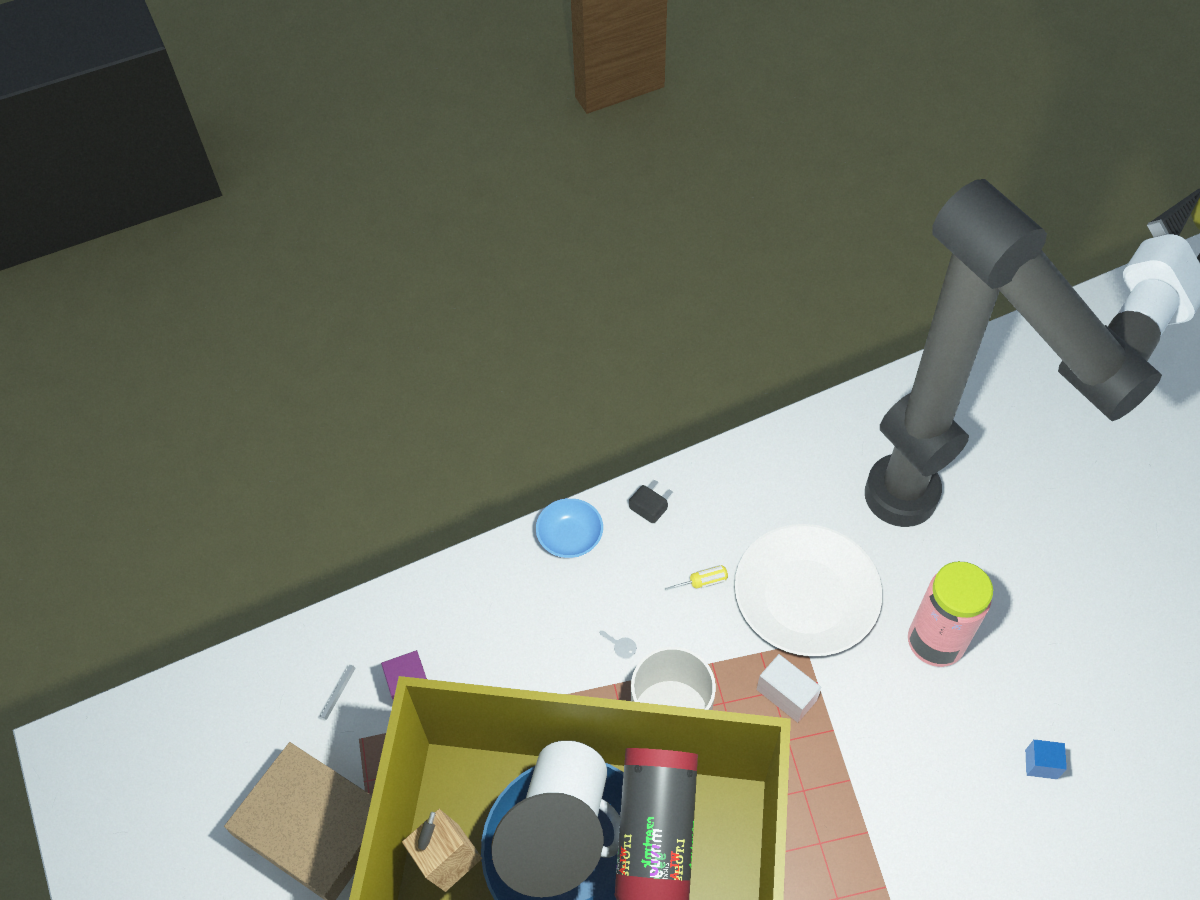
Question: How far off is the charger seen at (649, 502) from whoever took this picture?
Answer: Seen from the camera, the charger seen at (649, 502) lies at a depth of 1.48 m.

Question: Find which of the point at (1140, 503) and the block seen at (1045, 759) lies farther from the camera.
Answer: As for the point at (1140, 503) and the block seen at (1045, 759), the farther away is the point at (1140, 503).

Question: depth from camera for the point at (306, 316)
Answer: The distance from the camera to the point at (306, 316) is 2.56 m.

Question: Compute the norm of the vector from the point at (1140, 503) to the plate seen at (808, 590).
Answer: As the crow flies, the point at (1140, 503) to the plate seen at (808, 590) is 0.43 m.

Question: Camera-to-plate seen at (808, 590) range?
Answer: As far as I can tell, the plate seen at (808, 590) is 1.43 m from the camera.

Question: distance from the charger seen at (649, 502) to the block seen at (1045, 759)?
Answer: The estimated distance from the block seen at (1045, 759) to the charger seen at (649, 502) is 0.52 m.

